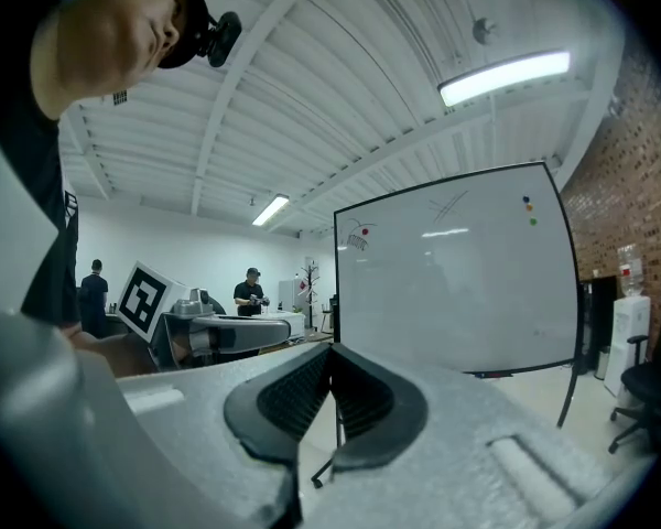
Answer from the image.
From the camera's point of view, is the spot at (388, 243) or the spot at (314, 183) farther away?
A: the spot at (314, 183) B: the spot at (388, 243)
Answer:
A
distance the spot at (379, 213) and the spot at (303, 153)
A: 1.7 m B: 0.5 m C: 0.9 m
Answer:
A
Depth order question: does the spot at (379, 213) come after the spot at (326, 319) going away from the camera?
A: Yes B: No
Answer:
B
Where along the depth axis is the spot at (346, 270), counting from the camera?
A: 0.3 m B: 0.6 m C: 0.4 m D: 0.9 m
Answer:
D
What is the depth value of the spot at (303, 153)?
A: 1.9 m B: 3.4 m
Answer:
A
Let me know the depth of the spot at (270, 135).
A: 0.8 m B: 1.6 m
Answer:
B
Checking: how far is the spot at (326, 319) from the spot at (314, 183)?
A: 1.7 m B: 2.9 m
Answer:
B
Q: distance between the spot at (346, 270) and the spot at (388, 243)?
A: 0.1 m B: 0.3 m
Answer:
B
